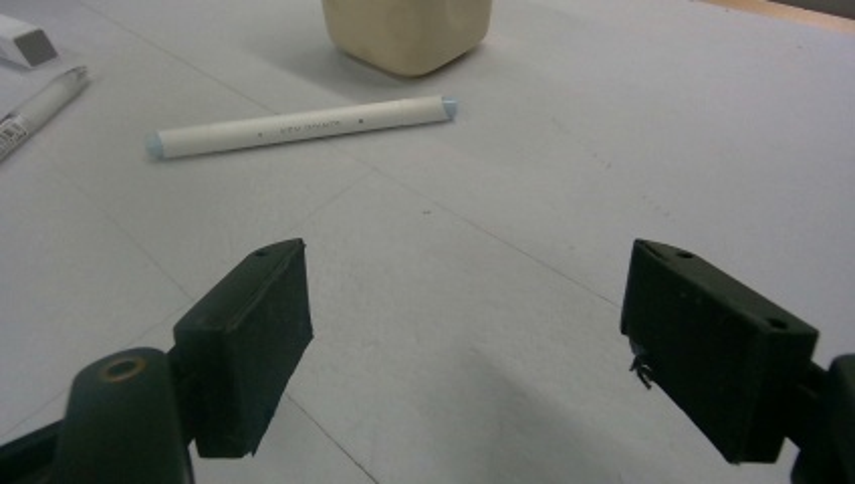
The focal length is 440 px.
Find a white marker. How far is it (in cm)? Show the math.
Position in the image: (303, 126)
Endpoints: (147, 147), (455, 106)
Apparent size = sqrt((455 - 147)^2 + (147 - 106)^2) = 311 px
True size: about 14.8 cm
Distance from the camera = focal length * true size / apparent size = 440 * 14.8 / 311 = 20.9 cm
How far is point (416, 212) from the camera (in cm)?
18.4
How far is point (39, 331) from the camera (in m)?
0.15
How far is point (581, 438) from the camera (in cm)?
12.5
